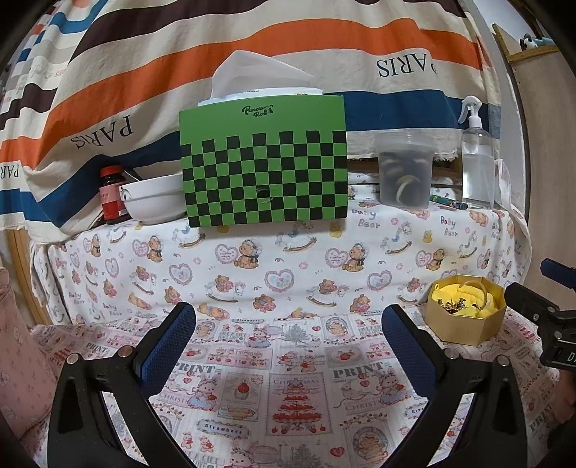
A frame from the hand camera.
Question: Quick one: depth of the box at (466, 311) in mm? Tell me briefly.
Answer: I'd say 189 mm.

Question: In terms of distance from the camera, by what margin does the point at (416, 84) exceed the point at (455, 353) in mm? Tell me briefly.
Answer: 181 mm, approximately.

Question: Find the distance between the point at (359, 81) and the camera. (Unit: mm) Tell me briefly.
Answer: Its depth is about 262 mm.

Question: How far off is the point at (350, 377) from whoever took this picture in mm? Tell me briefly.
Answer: The point at (350, 377) sits about 182 mm away.

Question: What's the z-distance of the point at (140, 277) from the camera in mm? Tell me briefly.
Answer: Around 272 mm.

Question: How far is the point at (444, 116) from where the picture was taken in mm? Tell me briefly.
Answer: That's 247 mm.

